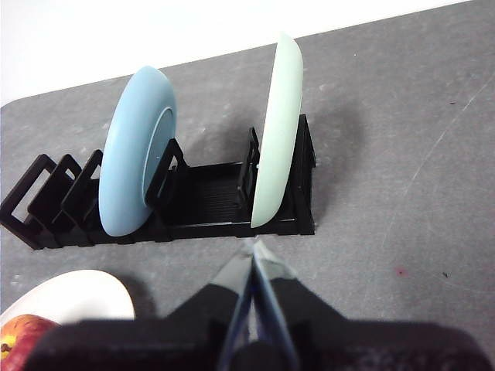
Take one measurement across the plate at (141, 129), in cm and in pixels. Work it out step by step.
Real size: about 18.4 cm
Edge pixels: (110, 235), (160, 71)
Size in the image = sqrt((160 - 110)^2 + (235 - 71)^2) = 171 px
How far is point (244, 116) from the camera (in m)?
0.586
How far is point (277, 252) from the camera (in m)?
0.385
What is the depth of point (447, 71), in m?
0.511
